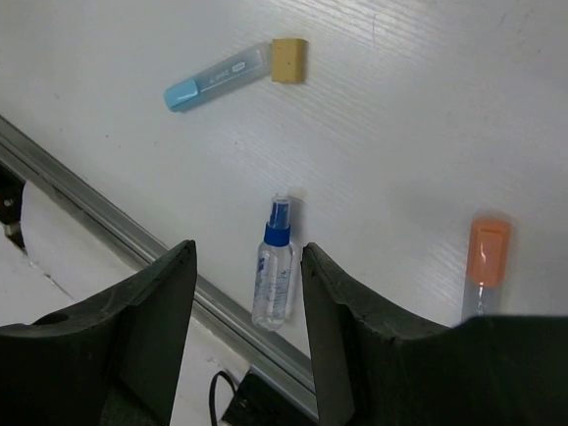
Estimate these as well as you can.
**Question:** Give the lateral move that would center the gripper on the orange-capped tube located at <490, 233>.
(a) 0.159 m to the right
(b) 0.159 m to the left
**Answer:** a

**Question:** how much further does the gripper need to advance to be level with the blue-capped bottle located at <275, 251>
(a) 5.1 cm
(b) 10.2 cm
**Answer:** b

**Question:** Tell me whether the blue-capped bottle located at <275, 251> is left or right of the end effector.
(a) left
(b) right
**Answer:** b

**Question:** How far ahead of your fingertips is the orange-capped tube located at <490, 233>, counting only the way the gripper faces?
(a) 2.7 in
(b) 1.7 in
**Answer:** a

